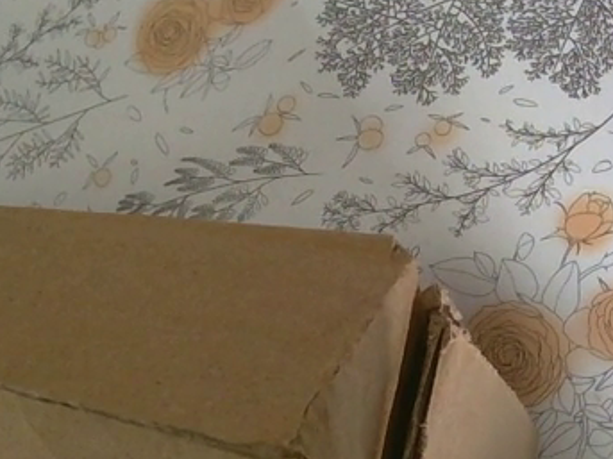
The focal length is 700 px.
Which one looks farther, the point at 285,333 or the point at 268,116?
the point at 268,116

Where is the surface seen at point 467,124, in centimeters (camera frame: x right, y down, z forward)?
(6.4, -4.2, 27.3)

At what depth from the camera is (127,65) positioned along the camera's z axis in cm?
35.1

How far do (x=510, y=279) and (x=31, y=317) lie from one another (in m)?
0.187

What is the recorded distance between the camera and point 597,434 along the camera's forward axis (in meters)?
0.229

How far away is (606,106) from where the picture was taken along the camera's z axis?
253 mm

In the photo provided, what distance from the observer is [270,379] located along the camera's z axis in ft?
0.275

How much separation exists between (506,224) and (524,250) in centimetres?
1.2

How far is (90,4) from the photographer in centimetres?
37.1

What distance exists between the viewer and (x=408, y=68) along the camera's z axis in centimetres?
28.9

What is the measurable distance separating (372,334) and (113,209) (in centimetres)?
26.2

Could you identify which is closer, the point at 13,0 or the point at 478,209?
the point at 478,209

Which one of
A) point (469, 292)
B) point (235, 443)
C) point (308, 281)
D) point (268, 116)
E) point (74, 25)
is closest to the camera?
point (235, 443)

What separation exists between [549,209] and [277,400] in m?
0.198

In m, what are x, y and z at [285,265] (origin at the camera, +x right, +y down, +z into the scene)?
(-0.003, 0.006, 0.111)

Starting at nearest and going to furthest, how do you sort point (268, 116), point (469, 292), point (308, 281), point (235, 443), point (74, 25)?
point (235, 443) → point (308, 281) → point (469, 292) → point (268, 116) → point (74, 25)

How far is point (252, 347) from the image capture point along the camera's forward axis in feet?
0.297

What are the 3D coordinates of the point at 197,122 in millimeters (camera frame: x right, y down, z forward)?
(-50, -49, 326)

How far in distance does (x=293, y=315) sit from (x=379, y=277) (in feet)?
0.049

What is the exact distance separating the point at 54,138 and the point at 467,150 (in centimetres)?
20.9

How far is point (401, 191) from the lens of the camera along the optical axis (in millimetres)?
278

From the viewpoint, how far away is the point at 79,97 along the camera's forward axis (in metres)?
0.359

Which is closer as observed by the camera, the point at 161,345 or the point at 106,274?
the point at 161,345
